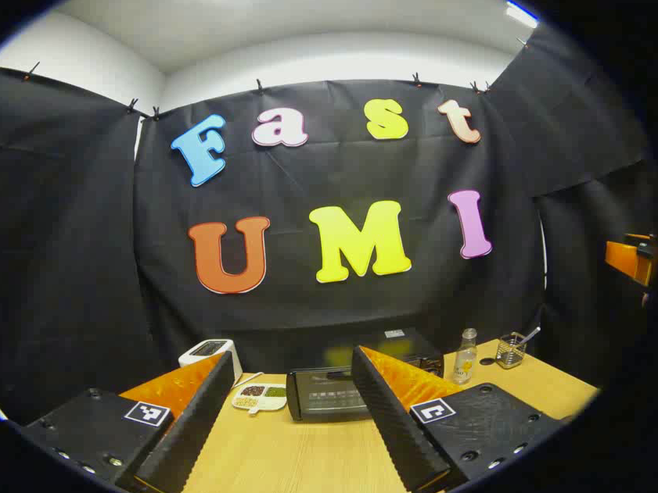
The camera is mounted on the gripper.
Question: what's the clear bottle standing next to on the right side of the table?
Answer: it's next to a mesh wire holder with something sticking out of it.

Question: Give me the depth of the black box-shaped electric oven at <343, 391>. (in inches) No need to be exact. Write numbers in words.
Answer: Seventeen inches.

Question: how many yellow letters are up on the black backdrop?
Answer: there are two yellow letters, an s and an m.

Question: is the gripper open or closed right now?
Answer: it's open

